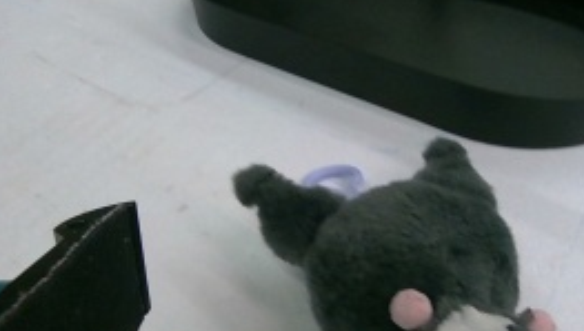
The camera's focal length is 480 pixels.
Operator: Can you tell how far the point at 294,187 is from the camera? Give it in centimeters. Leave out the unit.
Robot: 16.6
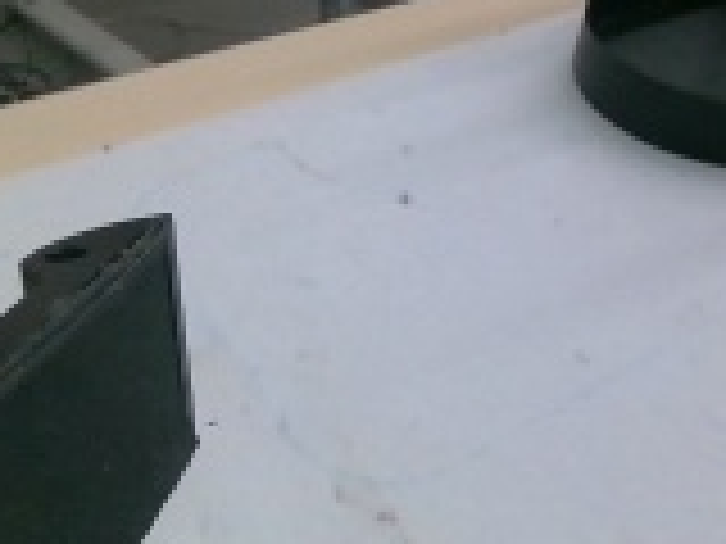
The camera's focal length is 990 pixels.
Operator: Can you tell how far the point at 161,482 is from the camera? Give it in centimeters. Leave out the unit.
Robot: 9.6
